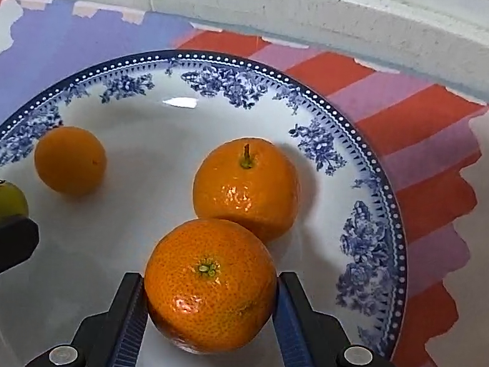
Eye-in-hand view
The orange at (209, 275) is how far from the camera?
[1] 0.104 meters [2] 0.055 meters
[1]
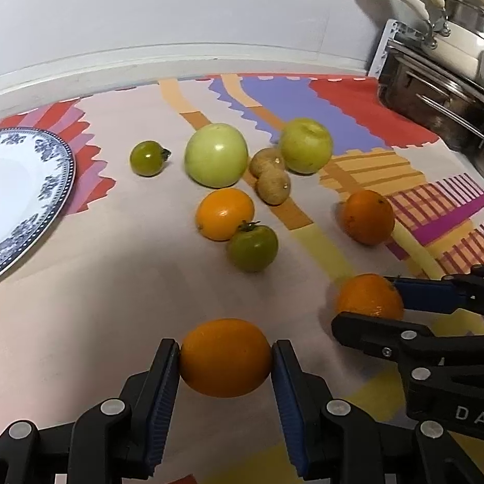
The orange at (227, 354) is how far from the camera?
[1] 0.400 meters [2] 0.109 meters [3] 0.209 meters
[2]
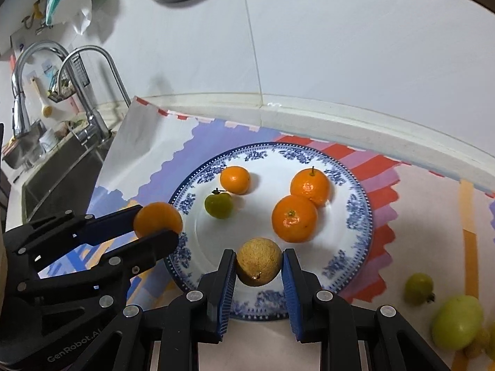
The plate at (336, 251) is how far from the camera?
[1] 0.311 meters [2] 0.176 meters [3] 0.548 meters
[2]
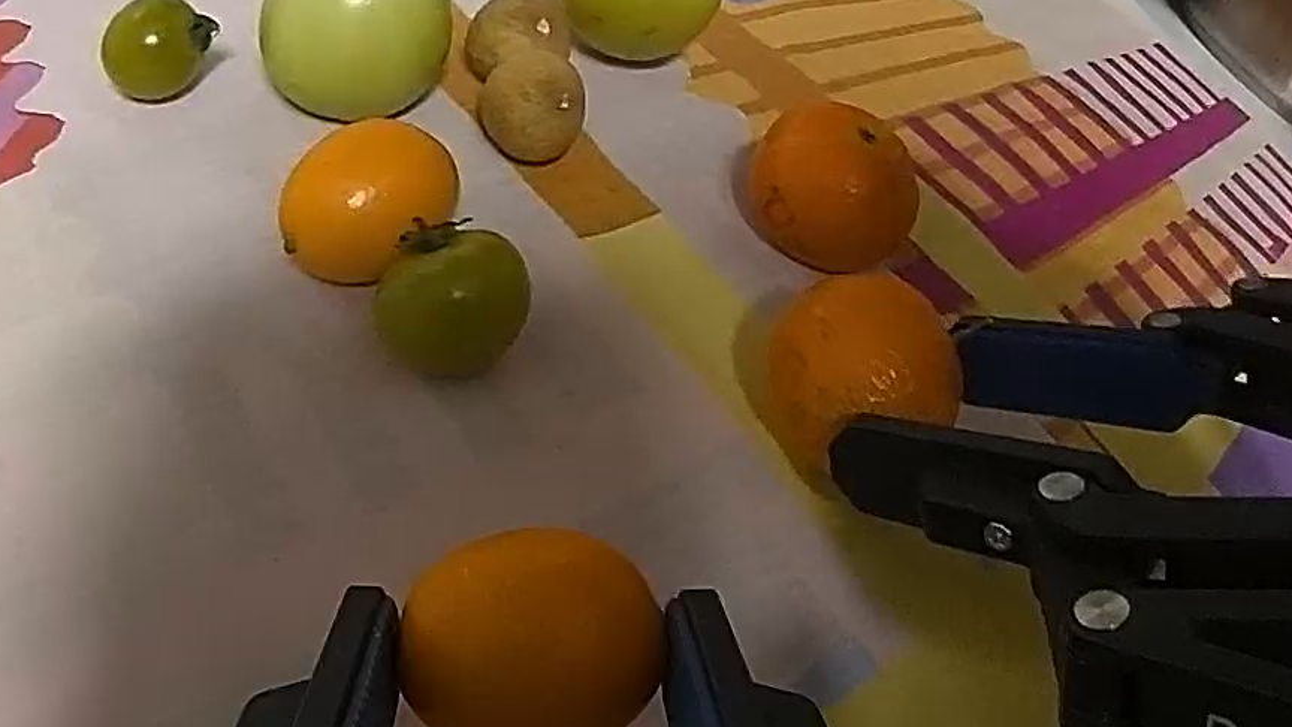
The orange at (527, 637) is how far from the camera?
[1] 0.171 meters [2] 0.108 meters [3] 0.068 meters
[2]
